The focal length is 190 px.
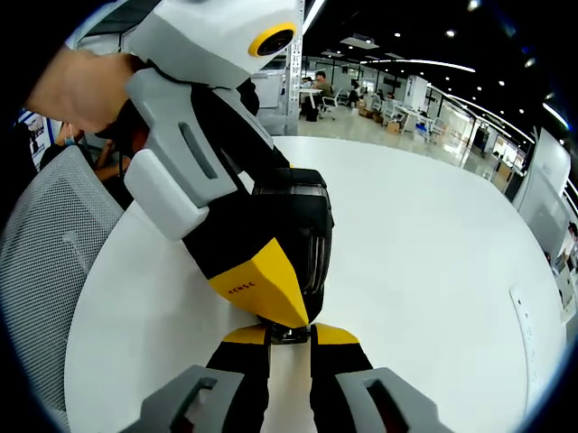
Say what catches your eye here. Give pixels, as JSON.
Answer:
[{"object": "case", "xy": [284, 244]}]

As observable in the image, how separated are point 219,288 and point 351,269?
4.97 inches

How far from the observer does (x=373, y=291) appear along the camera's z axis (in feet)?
0.482

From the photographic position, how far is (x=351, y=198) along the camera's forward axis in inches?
9.53

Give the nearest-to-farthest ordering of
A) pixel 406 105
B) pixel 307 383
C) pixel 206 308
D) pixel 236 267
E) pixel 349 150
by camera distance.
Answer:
pixel 236 267, pixel 307 383, pixel 206 308, pixel 349 150, pixel 406 105

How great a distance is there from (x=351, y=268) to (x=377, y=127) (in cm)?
441.6

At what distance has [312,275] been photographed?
0.292 feet

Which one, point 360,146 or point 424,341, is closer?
point 424,341

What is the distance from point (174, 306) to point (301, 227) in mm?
128

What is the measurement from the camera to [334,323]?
0.128 meters

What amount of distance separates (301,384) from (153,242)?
7.93 inches

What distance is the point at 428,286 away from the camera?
0.147m

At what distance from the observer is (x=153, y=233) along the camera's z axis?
0.187 meters

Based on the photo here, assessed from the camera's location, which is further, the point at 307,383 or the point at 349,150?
the point at 349,150

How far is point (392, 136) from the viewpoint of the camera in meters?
3.087

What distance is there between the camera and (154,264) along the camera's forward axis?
15.6 centimetres

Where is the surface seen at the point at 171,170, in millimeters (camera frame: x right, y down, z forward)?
(-37, -19, 49)

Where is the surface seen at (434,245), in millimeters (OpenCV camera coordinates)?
(176, 18, 185)
